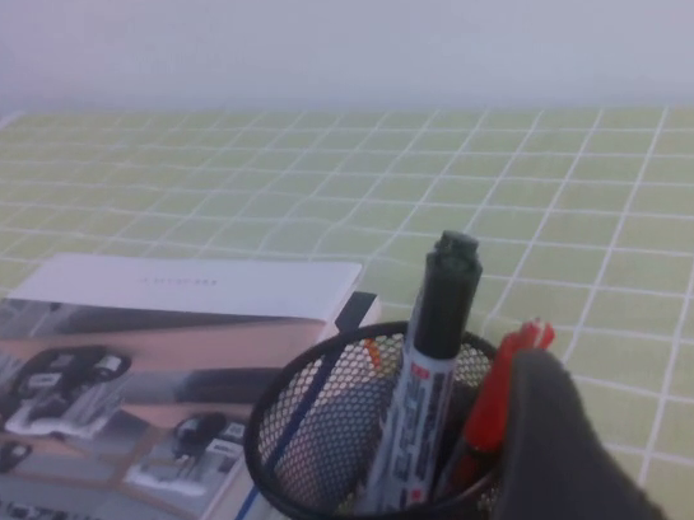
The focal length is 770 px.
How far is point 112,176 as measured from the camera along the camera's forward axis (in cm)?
73.0

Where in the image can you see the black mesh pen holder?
(332,454)

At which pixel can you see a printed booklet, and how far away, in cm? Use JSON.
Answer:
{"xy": [116, 373], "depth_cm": 35.6}

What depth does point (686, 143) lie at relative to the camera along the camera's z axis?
21.50 inches

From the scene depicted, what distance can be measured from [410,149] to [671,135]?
0.198 meters

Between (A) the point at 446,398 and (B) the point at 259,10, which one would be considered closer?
(A) the point at 446,398

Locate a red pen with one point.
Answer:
[503,385]

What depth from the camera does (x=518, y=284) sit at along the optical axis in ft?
1.513

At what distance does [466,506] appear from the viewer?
214 millimetres

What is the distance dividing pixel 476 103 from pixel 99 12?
0.416 metres

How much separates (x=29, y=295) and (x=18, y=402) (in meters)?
0.101

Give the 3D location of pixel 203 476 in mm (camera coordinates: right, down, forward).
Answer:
(-53, 80, 286)

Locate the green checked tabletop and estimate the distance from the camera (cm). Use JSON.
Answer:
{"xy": [599, 206], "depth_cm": 50.5}

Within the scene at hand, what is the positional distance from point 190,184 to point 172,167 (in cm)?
5.4

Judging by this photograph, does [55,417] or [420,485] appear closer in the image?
[420,485]

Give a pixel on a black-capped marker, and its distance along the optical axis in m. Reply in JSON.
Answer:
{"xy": [436, 359], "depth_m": 0.231}

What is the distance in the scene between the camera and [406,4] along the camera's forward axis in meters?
0.658

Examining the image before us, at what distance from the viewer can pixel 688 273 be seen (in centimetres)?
43.3

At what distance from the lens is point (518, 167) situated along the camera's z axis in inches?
22.43

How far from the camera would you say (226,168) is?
684 mm

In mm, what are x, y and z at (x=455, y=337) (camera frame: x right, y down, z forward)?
(32, 23, 228)

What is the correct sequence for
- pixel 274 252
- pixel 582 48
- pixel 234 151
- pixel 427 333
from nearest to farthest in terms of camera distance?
pixel 427 333 → pixel 274 252 → pixel 582 48 → pixel 234 151
